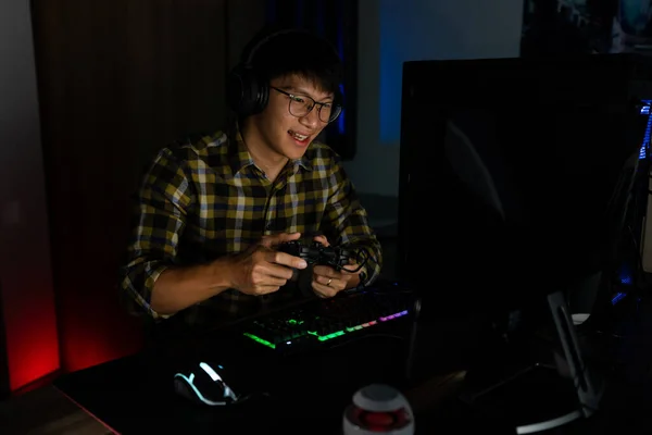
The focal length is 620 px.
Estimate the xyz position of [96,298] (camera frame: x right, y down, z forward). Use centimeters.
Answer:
(-78, 27, 210)

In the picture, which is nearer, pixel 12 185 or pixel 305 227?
pixel 305 227

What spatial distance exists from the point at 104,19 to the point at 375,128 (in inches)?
39.6

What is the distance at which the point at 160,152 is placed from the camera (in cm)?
133

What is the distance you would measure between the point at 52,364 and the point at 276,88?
1497mm

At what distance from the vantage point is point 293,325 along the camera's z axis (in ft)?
3.41

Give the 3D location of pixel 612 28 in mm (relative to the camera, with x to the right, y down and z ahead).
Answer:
(959, -631, 2082)

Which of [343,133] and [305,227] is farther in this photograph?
[343,133]

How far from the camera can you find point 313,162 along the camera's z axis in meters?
1.54

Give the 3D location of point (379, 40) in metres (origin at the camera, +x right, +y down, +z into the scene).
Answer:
(0.20, -0.66, 2.31)

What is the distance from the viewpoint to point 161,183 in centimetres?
129

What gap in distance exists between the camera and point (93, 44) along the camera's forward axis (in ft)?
6.25

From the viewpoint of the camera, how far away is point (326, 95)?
51.6 inches

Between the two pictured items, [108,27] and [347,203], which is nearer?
[347,203]

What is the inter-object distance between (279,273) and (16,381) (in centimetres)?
146

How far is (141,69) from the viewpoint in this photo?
6.41 ft

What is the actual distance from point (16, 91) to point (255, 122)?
97cm

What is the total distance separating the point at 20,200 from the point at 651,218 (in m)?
1.82

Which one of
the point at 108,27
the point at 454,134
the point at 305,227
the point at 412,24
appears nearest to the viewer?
the point at 454,134

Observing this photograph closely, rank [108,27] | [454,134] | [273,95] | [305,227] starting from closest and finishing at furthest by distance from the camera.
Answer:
1. [454,134]
2. [273,95]
3. [305,227]
4. [108,27]

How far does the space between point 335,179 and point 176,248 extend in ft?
1.48

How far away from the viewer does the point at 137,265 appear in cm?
119

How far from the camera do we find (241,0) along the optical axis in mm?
2139
